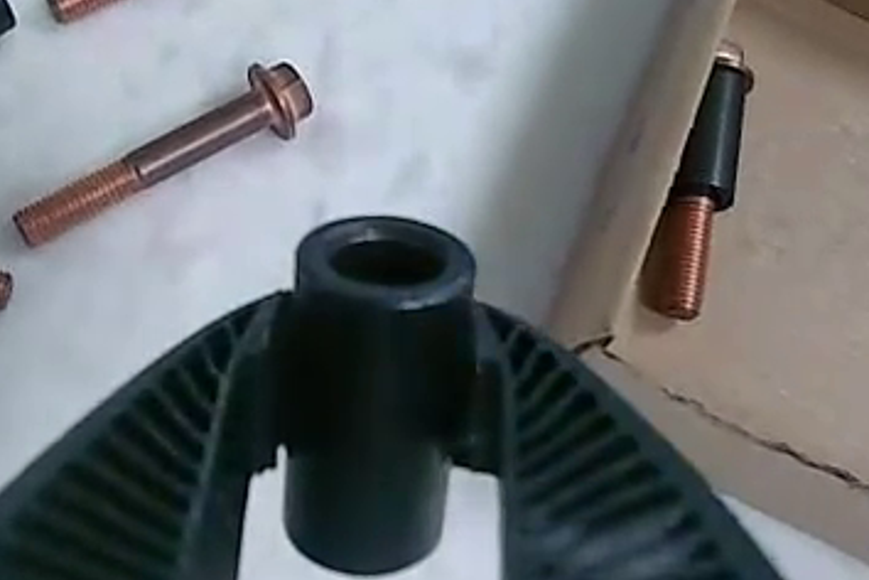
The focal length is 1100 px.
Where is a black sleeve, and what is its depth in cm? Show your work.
Location: (379, 438)
Endpoints: (380, 217), (380, 573)
Apparent size = 573 − 217 = 356 px
Physical size ≈ 4.3 cm
Depth = focal length × physical size ÷ apparent size = 1100 × 4.3 ÷ 356 = 13.3 cm
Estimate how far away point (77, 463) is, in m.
0.103
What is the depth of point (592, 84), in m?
0.315
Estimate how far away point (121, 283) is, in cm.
26.0
